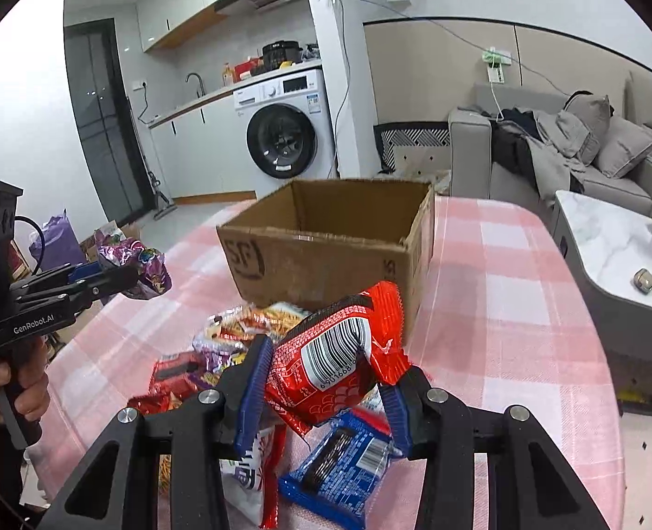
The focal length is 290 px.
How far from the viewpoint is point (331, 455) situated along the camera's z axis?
6.73 inches

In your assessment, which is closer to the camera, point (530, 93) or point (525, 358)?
point (525, 358)

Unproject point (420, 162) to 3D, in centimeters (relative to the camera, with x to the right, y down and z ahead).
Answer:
(89.7, -97.1, 247.7)

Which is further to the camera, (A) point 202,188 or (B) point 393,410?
(A) point 202,188

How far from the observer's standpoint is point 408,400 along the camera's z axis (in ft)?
0.243

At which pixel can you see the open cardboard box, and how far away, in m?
[332, 240], 0.247 m

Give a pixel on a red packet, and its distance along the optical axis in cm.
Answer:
(335,351), 9.7 cm

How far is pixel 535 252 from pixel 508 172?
133.0 cm

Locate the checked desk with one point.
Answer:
(513, 304)

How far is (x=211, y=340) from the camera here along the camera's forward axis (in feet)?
0.843

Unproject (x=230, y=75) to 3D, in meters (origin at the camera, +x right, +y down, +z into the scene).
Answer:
(-0.993, -2.002, 2.392)

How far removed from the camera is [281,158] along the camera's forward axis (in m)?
2.259

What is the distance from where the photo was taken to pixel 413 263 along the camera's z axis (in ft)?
0.776

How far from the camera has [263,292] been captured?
0.348m

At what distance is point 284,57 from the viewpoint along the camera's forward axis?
202.2 cm

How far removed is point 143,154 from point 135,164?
16.0 cm

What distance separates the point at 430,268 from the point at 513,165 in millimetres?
1431

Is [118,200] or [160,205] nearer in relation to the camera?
[118,200]

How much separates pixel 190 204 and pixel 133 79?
1772mm

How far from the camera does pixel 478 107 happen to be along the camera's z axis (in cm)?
178.7
